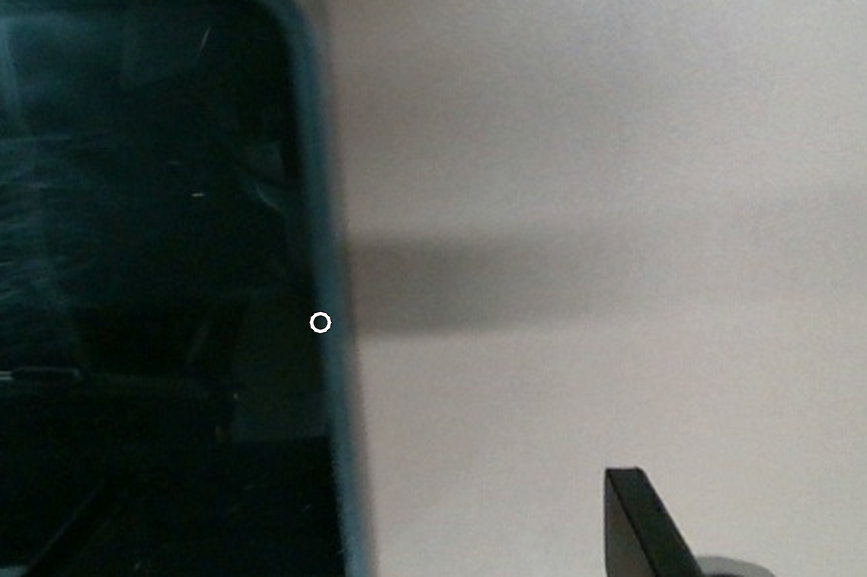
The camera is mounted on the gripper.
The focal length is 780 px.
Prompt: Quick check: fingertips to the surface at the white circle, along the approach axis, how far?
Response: 3.3 in

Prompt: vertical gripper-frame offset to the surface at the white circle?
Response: Up 0.5 in

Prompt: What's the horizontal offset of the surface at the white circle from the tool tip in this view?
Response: Left 0.9 in

